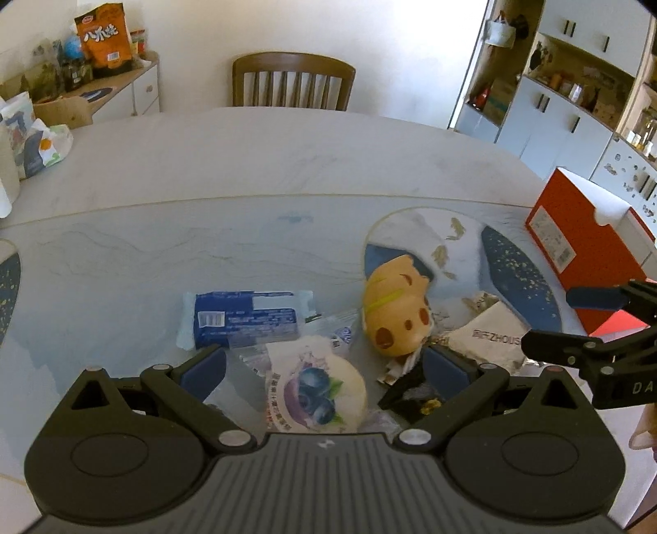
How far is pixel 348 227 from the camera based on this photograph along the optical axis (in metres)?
0.32

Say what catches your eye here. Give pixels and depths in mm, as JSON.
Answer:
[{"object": "silver foil packet", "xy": [488, 339], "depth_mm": 205}, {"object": "yellow spotted plush toy", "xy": [396, 307], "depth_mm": 196}, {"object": "red cardboard box", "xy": [583, 242], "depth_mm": 286}, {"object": "blue tissue pack", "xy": [246, 318], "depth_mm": 210}, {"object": "wooden chair", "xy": [294, 63], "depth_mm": 932}]

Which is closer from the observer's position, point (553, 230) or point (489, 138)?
point (553, 230)

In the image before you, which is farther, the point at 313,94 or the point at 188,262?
the point at 313,94

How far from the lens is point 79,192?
0.976 feet

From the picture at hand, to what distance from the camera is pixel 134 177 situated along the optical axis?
0.33 m

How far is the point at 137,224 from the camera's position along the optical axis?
0.903 ft

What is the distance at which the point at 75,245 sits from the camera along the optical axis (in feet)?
0.80

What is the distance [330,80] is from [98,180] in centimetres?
99.2

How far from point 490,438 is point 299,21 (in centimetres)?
124.6

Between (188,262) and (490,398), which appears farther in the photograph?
(188,262)

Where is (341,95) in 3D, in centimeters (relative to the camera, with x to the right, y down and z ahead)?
(5.9, -68.7, 104.5)

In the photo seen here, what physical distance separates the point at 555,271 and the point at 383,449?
0.41 metres

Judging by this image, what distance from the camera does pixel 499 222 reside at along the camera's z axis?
39.0 centimetres

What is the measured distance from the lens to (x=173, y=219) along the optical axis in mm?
289

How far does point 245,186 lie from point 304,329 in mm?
206

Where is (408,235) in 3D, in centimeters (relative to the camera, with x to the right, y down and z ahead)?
(9.1, -4.3, 32.7)

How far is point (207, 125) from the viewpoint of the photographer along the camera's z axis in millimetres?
448
